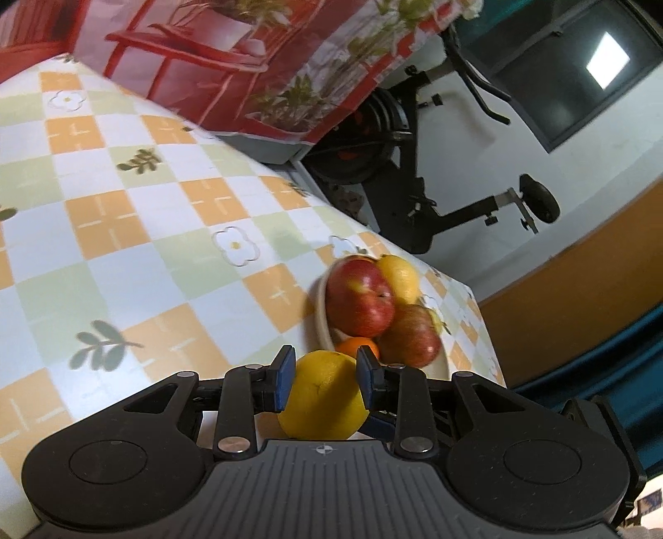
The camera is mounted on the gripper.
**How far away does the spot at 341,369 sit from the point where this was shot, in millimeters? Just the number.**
152

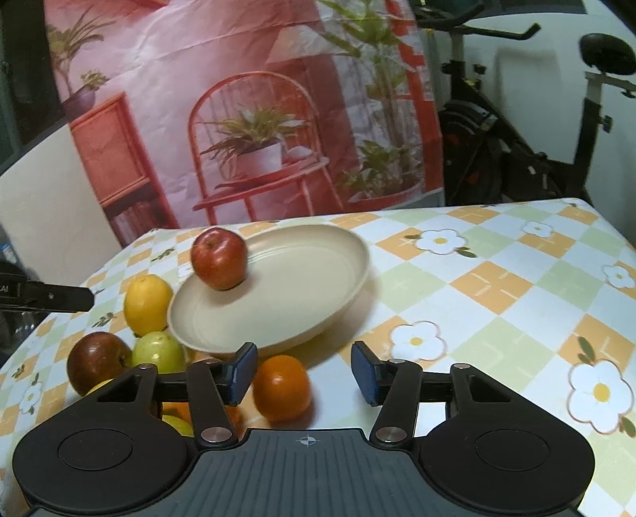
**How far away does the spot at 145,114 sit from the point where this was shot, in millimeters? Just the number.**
675

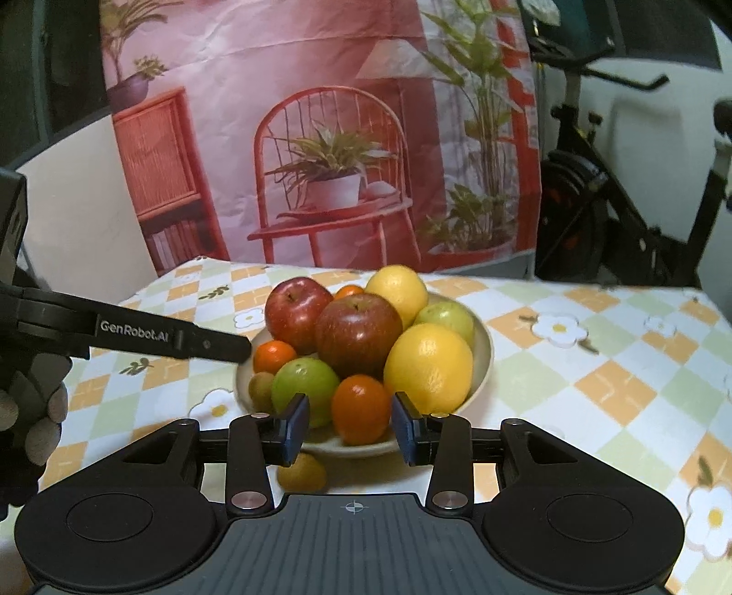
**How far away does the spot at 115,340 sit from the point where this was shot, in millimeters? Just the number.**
119

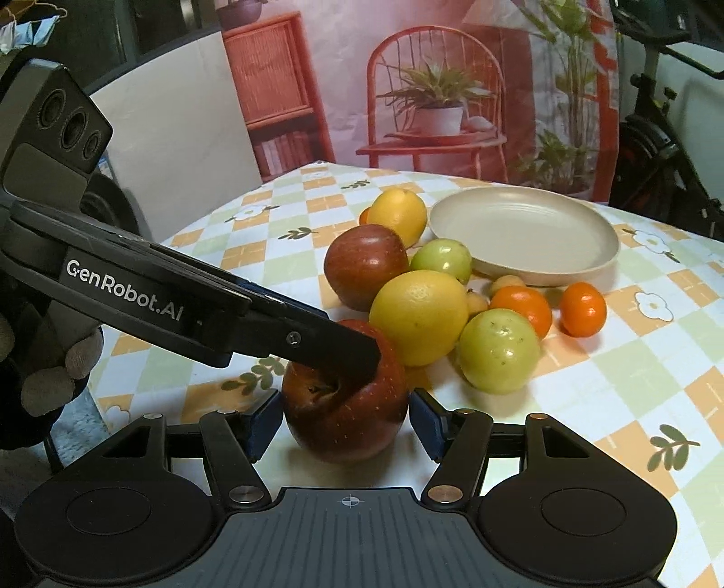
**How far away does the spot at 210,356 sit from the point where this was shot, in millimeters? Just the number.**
81

